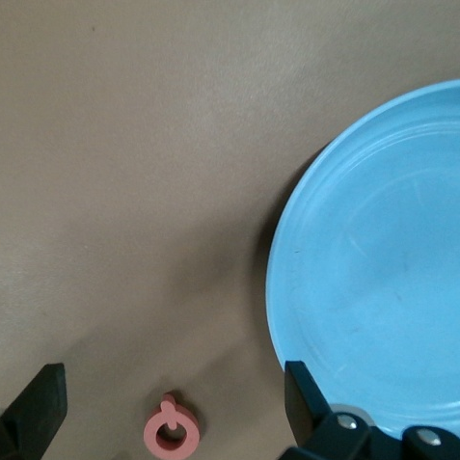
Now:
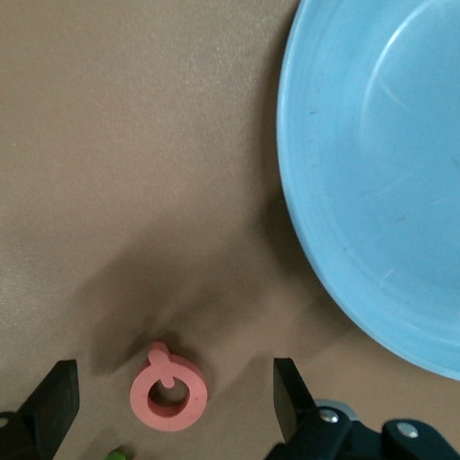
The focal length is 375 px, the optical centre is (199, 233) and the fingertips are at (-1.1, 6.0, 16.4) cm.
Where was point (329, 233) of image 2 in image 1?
[299, 337]
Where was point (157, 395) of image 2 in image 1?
[163, 432]
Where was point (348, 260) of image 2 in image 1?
[312, 356]
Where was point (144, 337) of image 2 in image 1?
[159, 389]
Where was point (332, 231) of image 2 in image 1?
[301, 335]
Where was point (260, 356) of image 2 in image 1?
[241, 414]
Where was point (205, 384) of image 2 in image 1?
[199, 430]
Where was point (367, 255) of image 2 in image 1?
[327, 353]
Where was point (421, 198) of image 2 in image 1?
[371, 318]
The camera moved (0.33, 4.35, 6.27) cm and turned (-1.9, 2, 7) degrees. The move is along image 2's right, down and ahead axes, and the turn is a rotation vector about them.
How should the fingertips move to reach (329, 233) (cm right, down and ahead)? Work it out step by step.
Match in image 1: (299, 337)
Lens distortion: small
With the camera's turn undone = (299, 337) rotated by (1.9, -2, -7) degrees = (295, 311)
Parallax in y = 311 − 233 = 78 px
Pixels from centre = 311 − 233 = 78 px
Depth = (focal length × move down − pixels from centre × move ahead) ÷ parallax = (375 × 4.35 − 78 × 6.27) ÷ 78 = (1631.25 − 489.06) ÷ 78 = 1142.19 ÷ 78 = 14.6 cm
Right of the camera = (x − centre x) × depth ÷ focal length = (329 − 199) × 14.6 ÷ 375 = 5.1 cm
Down from the camera = (y − centre y) × depth ÷ focal length = (233 − 233) × 14.6 ÷ 375 = 0.0 cm
Offset = (right, down, depth) − fingertips = (5.1, 0.0, 14.6) − (-1.1, 6.0, 16.4) = (6.2, -6.0, -1.8) cm
Between the fingers? no
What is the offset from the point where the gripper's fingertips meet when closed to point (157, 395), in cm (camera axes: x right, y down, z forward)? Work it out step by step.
Match in image 1: (163, 432)
Lens distortion: small
With the camera's turn undone = (163, 432) rotated by (1.9, -2, -7) degrees = (174, 421)
Parallax in y = 421 − 395 = 26 px
Pixels from centre = 421 − 233 = 188 px
Depth = (focal length × move down − pixels from centre × move ahead) ÷ parallax = (375 × 4.35 − 188 × 6.27) ÷ 26 = (1631.25 − 1178.76) ÷ 26 = 452.49 ÷ 26 = 17.4 cm
Right of the camera = (x − centre x) × depth ÷ focal length = (157 − 199) × 17.4 ÷ 375 = -1.9 cm
Down from the camera = (y − centre y) × depth ÷ focal length = (395 − 233) × 17.4 ÷ 375 = 7.5 cm
Offset = (right, down, depth) − fingertips = (-1.9, 7.5, 17.4) − (-1.1, 6.0, 16.4) = (-0.8, 1.5, 1.0) cm
Between the fingers? maybe
